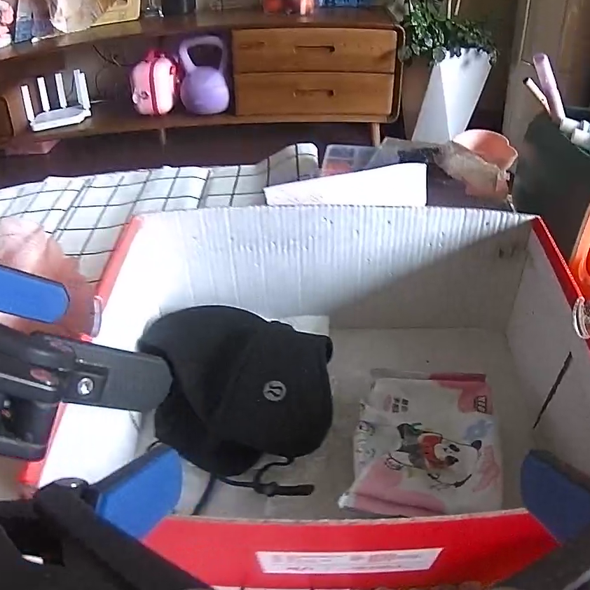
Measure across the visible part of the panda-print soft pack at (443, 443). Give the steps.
Physical span ≈ 8.1 cm
Edge pixels: (353, 442), (499, 445)
Span in the image = √((499 − 353)² + (445 − 442)²) = 146 px
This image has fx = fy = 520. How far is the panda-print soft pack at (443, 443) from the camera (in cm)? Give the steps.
Depth = focal length × physical span ÷ span in the image = 520 × 8.1 ÷ 146 = 28.8 cm
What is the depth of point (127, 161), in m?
1.593
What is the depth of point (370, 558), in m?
0.205
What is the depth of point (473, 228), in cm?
33.4
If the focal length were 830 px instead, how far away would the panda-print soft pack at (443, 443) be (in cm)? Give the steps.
Depth = focal length × physical span ÷ span in the image = 830 × 8.1 ÷ 146 = 46.0 cm
